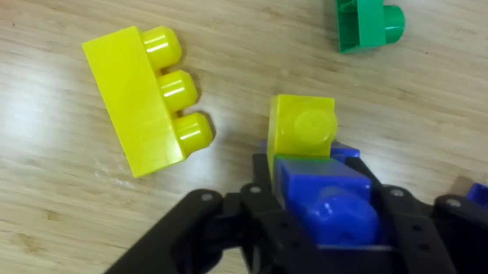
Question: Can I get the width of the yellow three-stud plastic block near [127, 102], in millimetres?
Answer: 60 mm.

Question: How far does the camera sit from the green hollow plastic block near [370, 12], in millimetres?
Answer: 211 mm.

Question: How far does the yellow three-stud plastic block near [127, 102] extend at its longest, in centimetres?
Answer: 9.5 cm.

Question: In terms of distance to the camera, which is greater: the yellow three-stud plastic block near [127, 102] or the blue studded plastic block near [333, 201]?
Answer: The yellow three-stud plastic block.

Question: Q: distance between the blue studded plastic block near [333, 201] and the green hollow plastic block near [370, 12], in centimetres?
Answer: 14.8 cm.

